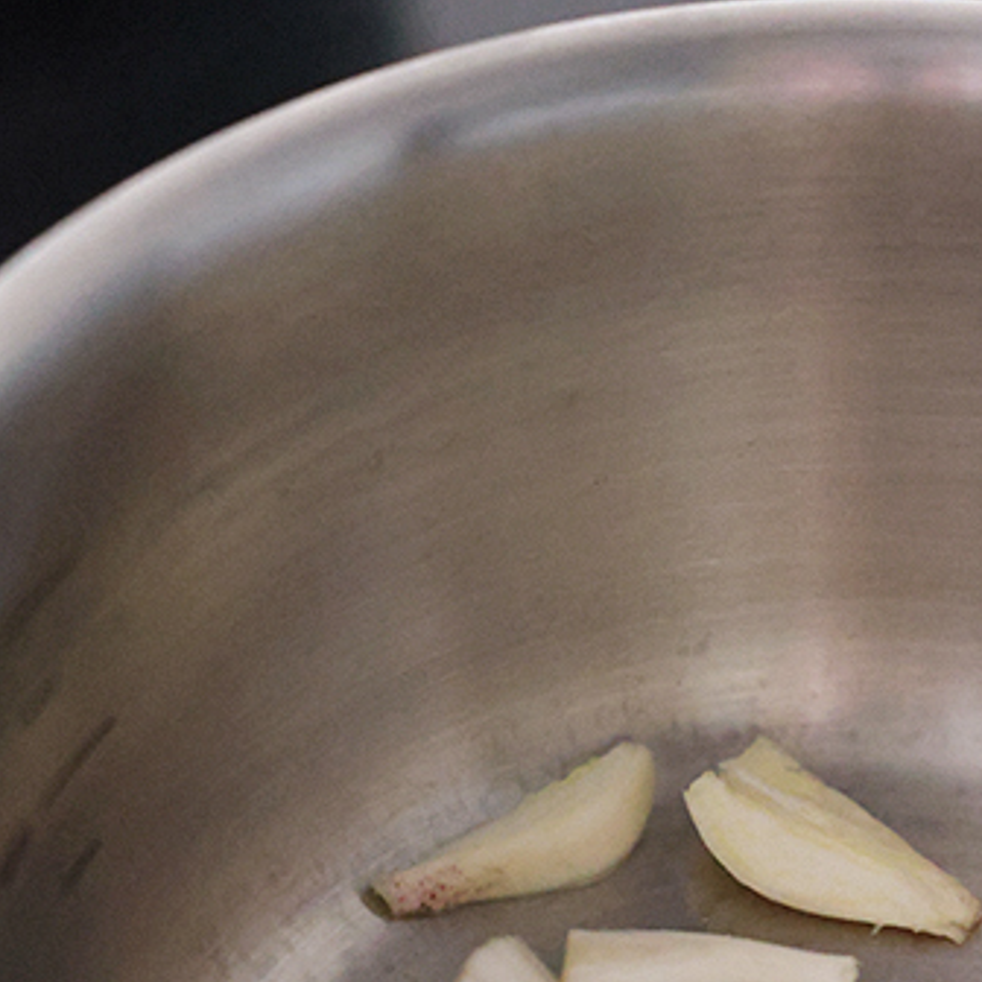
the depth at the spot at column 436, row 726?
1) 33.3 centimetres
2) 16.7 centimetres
1
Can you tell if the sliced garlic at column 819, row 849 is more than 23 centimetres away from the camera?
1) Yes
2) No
1
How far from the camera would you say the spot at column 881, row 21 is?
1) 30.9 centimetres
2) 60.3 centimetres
1
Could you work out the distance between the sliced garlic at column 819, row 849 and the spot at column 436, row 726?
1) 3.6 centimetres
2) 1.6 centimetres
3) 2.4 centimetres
1
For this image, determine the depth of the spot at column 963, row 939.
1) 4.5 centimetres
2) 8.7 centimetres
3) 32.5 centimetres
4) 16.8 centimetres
3
